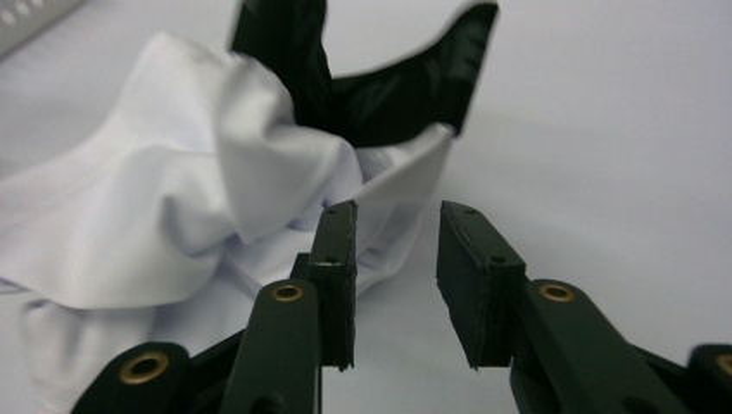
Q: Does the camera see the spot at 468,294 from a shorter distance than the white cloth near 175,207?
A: Yes
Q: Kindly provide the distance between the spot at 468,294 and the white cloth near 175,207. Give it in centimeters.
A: Approximately 9.9 cm.
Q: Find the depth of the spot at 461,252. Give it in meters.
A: That's 0.081 m.
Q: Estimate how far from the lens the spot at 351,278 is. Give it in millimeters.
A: Estimated at 78 mm.
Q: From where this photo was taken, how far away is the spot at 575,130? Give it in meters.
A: It's roughly 0.201 m from the lens.
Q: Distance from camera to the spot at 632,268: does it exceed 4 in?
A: Yes
